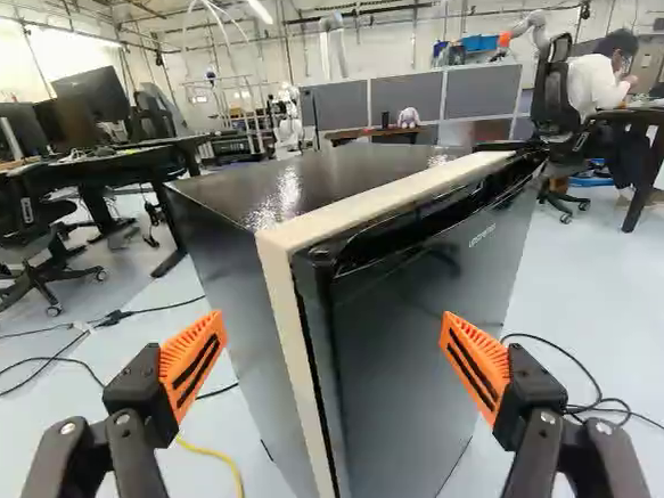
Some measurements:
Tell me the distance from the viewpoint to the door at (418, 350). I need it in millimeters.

298 millimeters

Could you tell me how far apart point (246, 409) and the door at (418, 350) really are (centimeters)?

84.9 centimeters

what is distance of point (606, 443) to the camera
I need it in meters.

0.089 meters

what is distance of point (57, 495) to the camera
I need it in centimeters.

7.6 centimeters

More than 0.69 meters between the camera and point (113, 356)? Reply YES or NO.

YES

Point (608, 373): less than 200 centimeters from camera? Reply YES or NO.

YES

